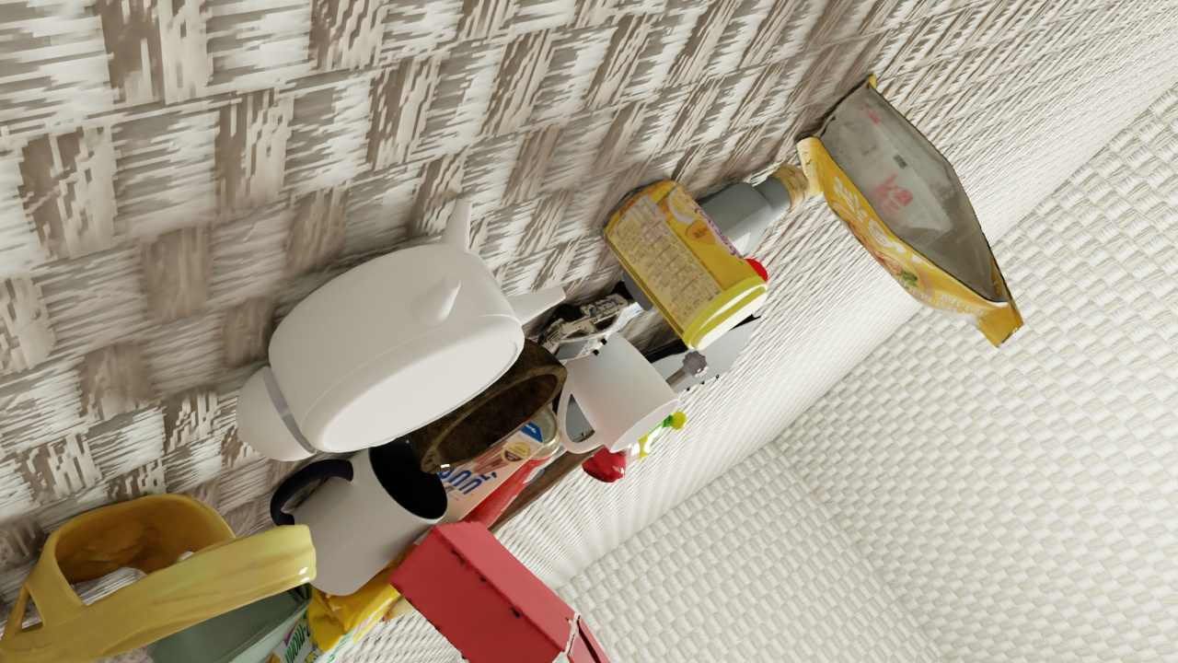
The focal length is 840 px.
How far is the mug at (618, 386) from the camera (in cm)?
79.0
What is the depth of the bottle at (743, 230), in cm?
66.4
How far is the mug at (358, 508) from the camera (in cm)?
62.7
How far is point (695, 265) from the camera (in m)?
0.538
